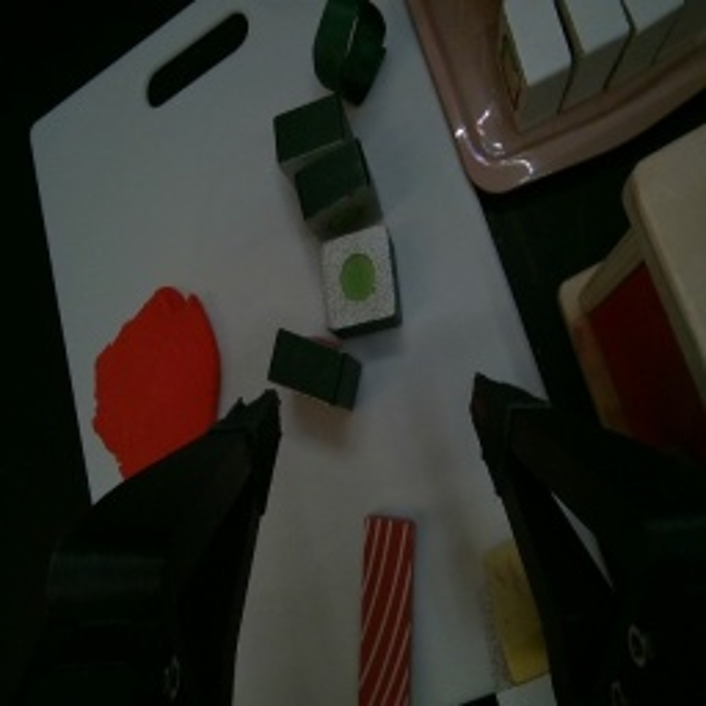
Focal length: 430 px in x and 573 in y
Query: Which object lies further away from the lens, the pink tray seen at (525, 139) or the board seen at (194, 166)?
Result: The board
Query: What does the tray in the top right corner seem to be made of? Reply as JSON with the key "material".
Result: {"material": "shiny plastic"}
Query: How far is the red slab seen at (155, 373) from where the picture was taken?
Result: 10.0 in
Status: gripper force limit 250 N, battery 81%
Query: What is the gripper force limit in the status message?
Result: The gripper force limit is 250 N.
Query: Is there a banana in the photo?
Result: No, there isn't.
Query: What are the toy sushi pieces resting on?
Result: They are on a white cutting board with a handle slot.
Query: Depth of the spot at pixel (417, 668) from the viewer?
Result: 8.1 in
